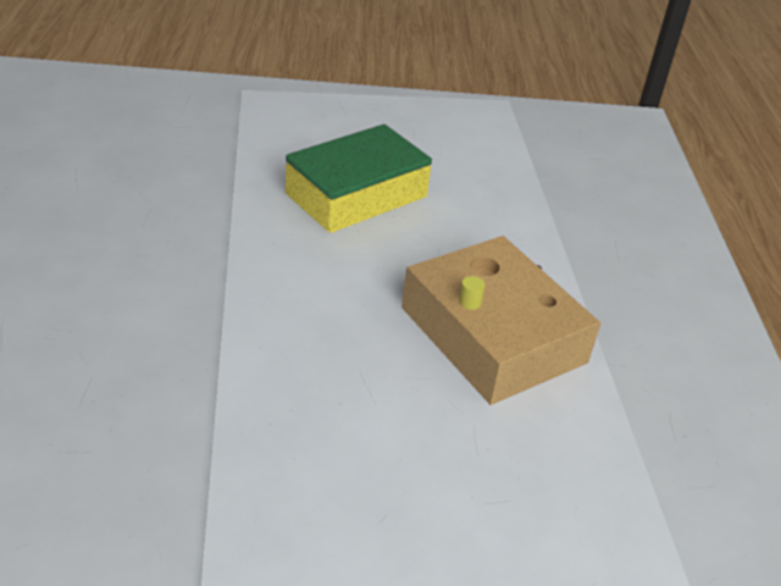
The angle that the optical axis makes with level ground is 40 deg.
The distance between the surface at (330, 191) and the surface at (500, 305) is 15 cm.
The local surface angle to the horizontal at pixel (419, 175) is 88 deg.
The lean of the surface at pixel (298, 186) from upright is 1 deg.
